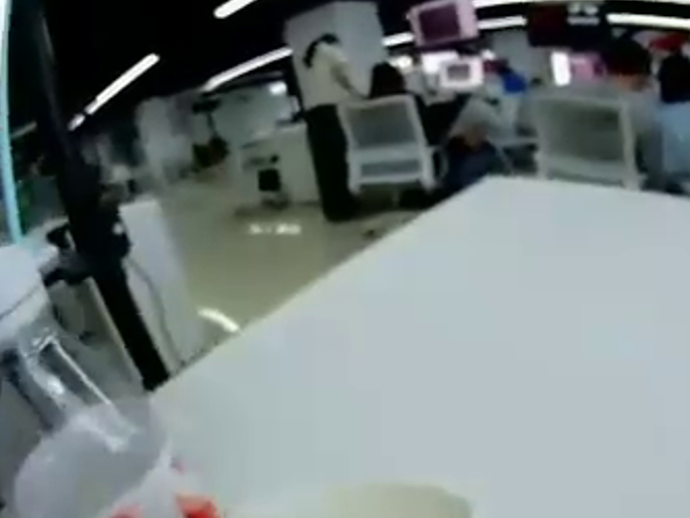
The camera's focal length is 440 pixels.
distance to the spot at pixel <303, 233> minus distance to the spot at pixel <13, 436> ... 10.7 feet
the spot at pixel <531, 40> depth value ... 8.6 feet
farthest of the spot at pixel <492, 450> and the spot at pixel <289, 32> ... The spot at pixel <289, 32>
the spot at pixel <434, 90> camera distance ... 10.5 feet
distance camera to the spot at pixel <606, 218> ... 1.7 feet
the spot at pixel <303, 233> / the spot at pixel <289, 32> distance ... 10.0 feet
